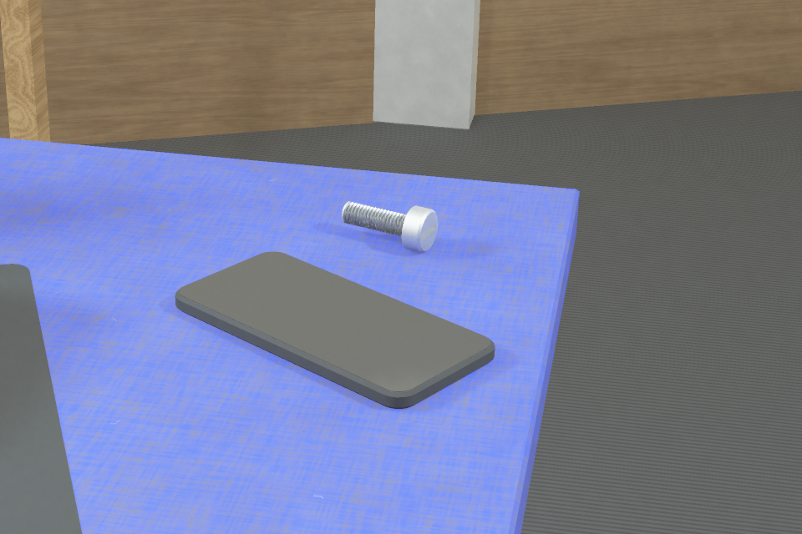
* **how much farther pixel [743, 306] is than the bolt at [408, 227]:** 193.3 cm.
* **how much farther pixel [540, 18] is than pixel [328, 317]:** 277.1 cm.
* **how much farther pixel [796, 88] is than pixel [421, 366]:** 306.7 cm.
* **distance from the bolt at [408, 227] to the phone at [337, 328]:** 10.2 cm.
* **the phone at [337, 328] camera depth:** 73.8 cm.
* **pixel [324, 291] depth from viewpoint:** 77.2 cm.
* **pixel [290, 286] depth from viewpoint:** 77.6 cm.
* **est. distance pixel [290, 286] to pixel [540, 18]:** 281.9 cm.
